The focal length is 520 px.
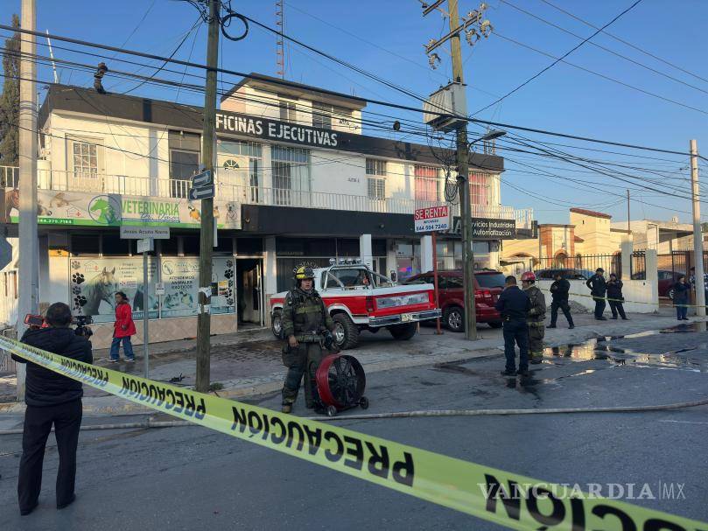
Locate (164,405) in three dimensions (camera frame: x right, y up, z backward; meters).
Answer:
(-1.72, -1.27, -4.73)

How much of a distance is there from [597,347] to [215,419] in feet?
34.8

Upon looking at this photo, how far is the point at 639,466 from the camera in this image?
4.61 m

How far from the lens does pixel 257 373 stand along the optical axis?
33.5 feet

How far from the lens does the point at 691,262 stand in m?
23.6

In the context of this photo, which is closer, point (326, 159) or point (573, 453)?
point (573, 453)

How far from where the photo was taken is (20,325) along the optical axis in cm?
876

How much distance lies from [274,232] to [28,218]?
8.20m

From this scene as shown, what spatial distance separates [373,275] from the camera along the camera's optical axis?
1348 centimetres

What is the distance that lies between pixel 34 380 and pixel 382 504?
2.97 meters

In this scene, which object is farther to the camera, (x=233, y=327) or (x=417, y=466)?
(x=233, y=327)

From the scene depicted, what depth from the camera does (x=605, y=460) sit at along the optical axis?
479 cm

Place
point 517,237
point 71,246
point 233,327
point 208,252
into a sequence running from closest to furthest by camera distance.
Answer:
point 208,252, point 71,246, point 233,327, point 517,237

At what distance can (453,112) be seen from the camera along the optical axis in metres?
13.8

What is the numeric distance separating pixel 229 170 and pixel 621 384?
1303 cm

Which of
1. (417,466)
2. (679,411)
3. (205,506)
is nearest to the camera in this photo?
(417,466)

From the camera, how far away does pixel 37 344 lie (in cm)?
427

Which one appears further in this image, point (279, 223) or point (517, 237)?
point (517, 237)

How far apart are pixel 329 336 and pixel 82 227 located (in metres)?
9.17

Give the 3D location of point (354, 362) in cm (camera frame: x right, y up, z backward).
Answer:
(0, -131, -700)

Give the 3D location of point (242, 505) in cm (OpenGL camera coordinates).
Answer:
(-88, -190, -412)

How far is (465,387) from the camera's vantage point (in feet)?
27.4

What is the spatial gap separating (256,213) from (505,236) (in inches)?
467
